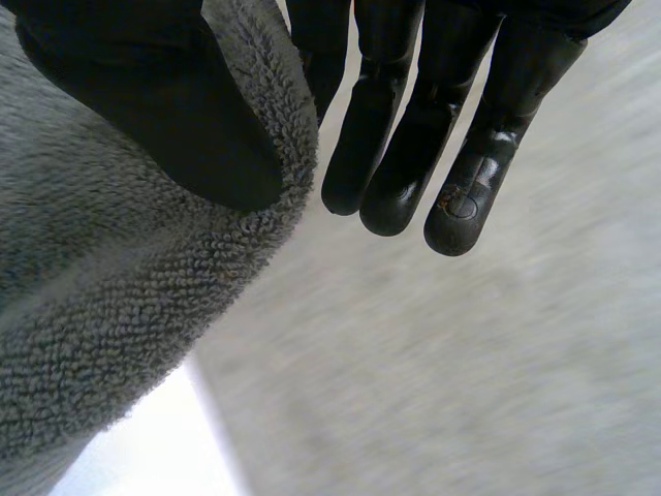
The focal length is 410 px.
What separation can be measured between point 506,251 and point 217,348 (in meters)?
0.535

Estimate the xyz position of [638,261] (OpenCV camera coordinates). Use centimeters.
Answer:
(48.5, 2.7, 62.6)

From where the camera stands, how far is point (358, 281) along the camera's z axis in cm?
70.9

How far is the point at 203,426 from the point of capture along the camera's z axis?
721 mm

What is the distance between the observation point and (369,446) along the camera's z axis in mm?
669

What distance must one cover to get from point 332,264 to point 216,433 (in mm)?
369

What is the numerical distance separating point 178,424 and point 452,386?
452 millimetres

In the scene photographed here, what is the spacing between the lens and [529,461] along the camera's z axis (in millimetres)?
619

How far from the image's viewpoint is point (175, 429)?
65.1cm

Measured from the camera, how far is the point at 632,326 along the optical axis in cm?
61.5

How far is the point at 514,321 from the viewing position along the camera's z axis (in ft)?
2.133

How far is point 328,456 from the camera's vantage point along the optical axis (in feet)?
2.230

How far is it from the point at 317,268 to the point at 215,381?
280mm

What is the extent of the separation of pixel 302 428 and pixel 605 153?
26.85 inches

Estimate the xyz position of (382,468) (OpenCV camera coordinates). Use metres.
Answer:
(0.091, 0.365, 0.659)

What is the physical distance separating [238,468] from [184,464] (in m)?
0.115

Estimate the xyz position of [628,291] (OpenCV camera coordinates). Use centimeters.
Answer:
(46.6, 7.3, 62.3)

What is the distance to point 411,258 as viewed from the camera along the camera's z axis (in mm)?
696
